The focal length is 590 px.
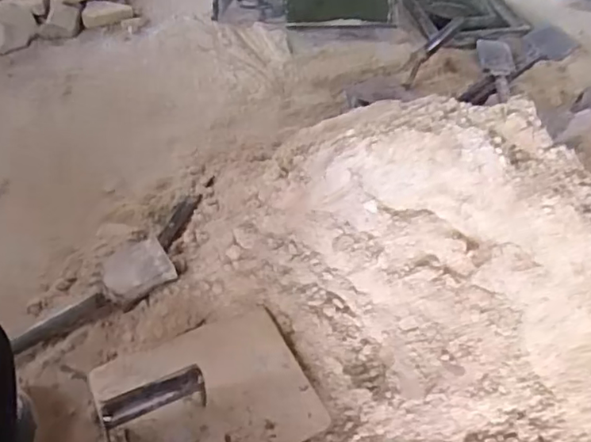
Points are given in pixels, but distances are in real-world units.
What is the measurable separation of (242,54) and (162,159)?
0.271 meters

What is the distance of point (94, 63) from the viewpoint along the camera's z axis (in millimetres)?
1013

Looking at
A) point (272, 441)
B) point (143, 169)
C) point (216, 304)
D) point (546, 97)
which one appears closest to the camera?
point (272, 441)

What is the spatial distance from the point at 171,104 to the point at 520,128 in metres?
0.564

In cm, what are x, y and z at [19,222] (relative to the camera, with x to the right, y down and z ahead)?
(-39.1, 0.0, 82.1)

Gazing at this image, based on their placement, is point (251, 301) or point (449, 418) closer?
point (449, 418)

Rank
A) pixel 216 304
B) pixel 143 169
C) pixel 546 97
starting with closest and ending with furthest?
pixel 216 304
pixel 143 169
pixel 546 97

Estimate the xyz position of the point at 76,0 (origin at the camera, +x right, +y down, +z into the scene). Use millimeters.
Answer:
(-425, -428, 1079)

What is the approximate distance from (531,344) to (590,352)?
0.053 m

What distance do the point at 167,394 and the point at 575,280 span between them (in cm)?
40.9

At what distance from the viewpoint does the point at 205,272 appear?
27.22 inches

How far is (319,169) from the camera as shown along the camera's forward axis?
2.272ft

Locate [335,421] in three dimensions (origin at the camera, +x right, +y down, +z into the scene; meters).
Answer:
(0.040, 0.206, 0.646)

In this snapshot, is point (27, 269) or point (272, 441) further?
point (27, 269)

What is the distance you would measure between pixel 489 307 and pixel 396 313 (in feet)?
0.320

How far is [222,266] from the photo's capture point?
2.271 ft

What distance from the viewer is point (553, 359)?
0.630 metres

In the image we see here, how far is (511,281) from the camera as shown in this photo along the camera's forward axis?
0.628 meters

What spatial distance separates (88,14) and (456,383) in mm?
925

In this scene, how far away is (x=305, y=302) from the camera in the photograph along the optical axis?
702mm

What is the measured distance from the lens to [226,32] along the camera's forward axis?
1.065 meters

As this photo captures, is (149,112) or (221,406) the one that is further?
(149,112)

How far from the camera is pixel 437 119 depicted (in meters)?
0.631
